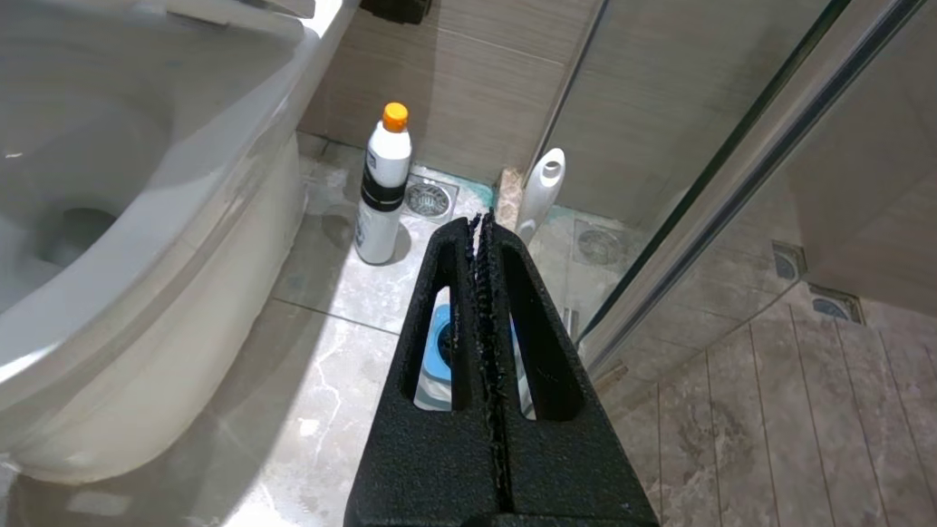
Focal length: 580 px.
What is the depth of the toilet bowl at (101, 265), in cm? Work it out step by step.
True span ≈ 48.9 cm
Endpoints: (101, 11), (101, 478)
Apparent span = 478 - 11 = 467 px
Depth = focal length · true span / apparent span = 580 · 48.9 / 467 = 60.7 cm
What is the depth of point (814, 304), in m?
1.071
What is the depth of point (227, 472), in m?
0.707
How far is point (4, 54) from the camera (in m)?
0.541
